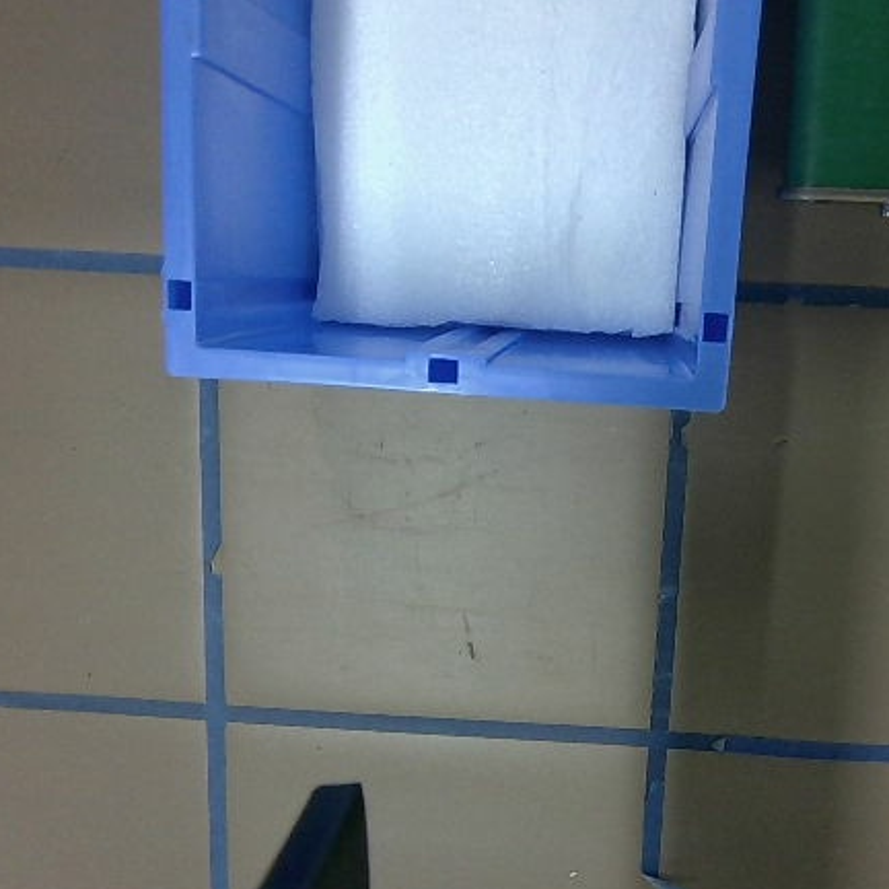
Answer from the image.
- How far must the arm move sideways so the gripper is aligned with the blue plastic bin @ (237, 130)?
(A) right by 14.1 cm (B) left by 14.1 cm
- (B)
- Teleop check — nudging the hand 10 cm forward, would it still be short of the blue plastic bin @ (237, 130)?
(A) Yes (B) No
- (A)
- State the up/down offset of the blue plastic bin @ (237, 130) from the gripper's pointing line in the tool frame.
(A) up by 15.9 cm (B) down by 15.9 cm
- (A)
